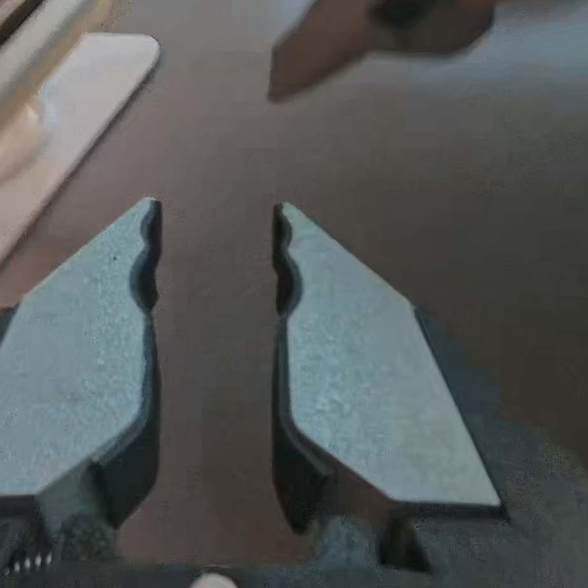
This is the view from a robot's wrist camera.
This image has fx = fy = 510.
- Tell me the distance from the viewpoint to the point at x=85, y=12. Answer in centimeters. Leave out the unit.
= 22.2
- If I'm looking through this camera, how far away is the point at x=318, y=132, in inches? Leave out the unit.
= 9.9
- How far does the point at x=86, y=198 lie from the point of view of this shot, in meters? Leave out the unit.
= 0.281
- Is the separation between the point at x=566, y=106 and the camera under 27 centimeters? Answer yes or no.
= yes
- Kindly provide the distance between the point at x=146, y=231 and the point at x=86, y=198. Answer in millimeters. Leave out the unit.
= 195
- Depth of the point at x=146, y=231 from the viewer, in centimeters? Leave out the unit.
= 11.2
